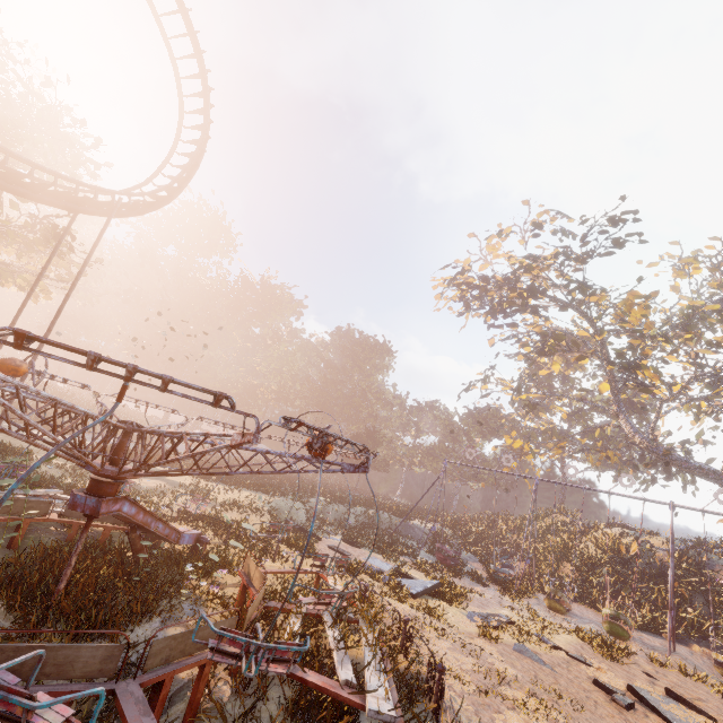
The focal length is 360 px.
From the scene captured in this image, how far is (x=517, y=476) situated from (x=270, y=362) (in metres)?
58.1

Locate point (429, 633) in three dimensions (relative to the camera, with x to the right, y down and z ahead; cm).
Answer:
(185, 736, 979)

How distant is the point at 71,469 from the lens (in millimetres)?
16672

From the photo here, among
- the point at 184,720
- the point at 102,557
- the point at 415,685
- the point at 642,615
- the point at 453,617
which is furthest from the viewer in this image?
the point at 642,615

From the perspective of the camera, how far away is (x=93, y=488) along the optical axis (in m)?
6.70

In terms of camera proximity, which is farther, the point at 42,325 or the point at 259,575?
the point at 42,325

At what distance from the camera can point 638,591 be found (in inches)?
816

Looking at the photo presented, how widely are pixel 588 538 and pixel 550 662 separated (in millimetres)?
20177

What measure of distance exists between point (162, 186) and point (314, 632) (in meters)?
19.8

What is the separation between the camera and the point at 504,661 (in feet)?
33.2

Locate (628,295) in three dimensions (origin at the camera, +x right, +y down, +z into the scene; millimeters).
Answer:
(20093, -4970, 27188)

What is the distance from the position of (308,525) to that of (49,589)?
53.2 ft

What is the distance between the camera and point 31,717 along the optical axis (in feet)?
8.34

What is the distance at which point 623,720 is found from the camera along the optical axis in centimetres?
865

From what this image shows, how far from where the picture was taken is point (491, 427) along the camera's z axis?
58656mm

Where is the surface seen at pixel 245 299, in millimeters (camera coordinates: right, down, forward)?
(-22802, -12124, 71188)

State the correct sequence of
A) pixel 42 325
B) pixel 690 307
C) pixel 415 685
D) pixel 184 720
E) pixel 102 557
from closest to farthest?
pixel 184 720 → pixel 415 685 → pixel 102 557 → pixel 690 307 → pixel 42 325

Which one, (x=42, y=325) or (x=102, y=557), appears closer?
(x=102, y=557)

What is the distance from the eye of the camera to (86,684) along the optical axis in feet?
13.4

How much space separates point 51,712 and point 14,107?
92.7ft

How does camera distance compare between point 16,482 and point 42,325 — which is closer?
point 16,482

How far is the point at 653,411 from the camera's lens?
1802 inches

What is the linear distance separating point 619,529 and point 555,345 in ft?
47.7
